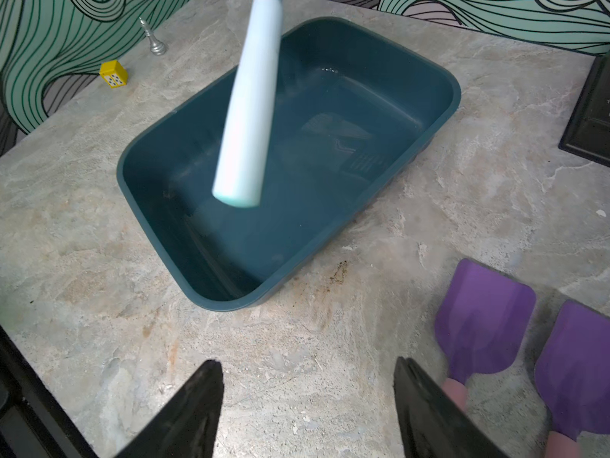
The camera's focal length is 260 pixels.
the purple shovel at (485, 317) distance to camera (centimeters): 24
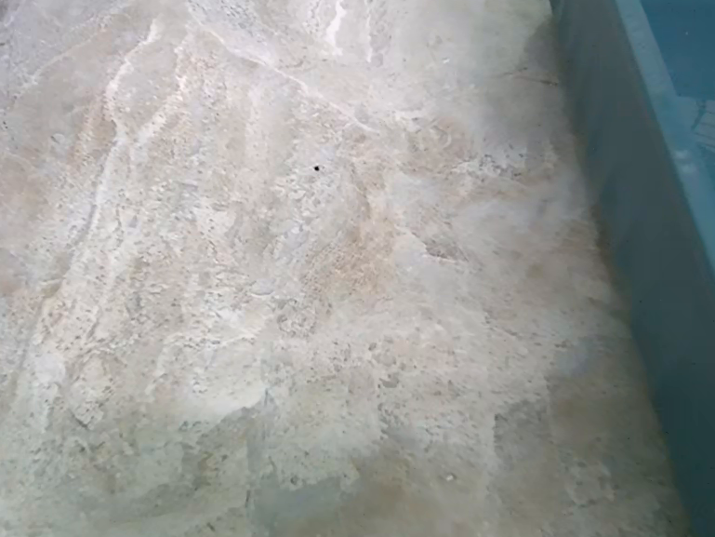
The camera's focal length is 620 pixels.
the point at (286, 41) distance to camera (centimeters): 27
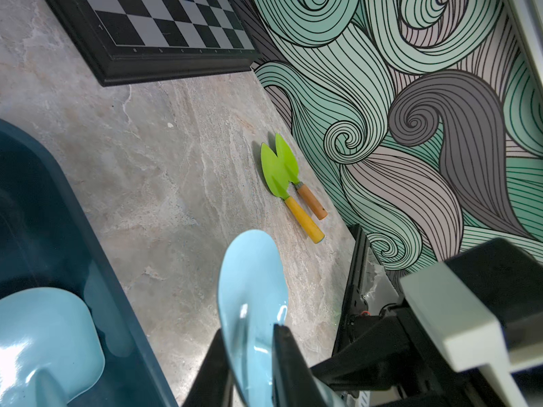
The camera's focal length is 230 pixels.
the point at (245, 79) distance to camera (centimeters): 49
